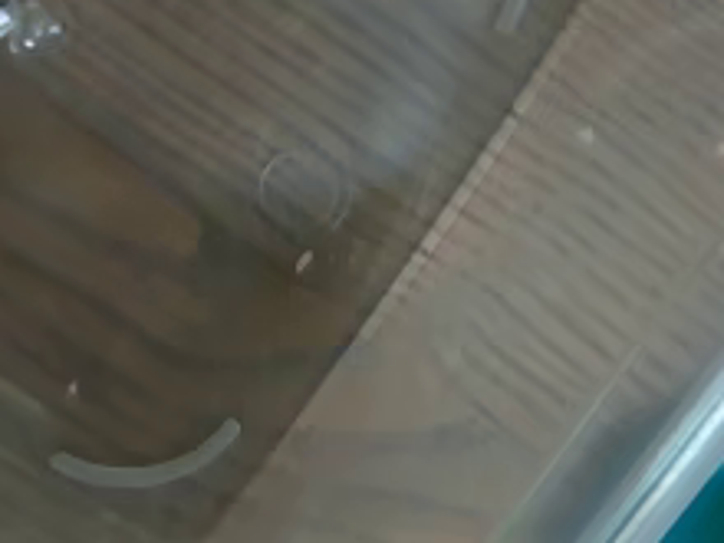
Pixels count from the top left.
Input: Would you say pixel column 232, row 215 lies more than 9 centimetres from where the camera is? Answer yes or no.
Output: Yes
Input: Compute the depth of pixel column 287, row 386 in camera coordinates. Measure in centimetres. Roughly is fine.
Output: 22 centimetres
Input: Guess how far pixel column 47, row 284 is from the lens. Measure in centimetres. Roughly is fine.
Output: 20 centimetres
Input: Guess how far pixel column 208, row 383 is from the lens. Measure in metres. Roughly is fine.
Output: 0.21 metres
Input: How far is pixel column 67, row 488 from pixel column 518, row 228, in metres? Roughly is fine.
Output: 0.10 metres
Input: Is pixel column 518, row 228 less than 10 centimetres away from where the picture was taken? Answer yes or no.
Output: No
